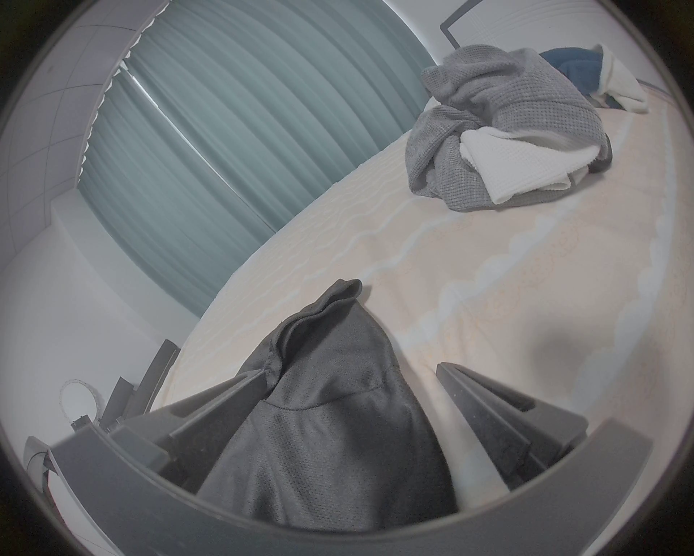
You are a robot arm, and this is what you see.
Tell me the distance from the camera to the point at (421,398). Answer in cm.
Roughly 7 centimeters
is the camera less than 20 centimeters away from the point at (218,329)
No
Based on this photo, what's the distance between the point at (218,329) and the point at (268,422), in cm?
Roughly 42 centimeters
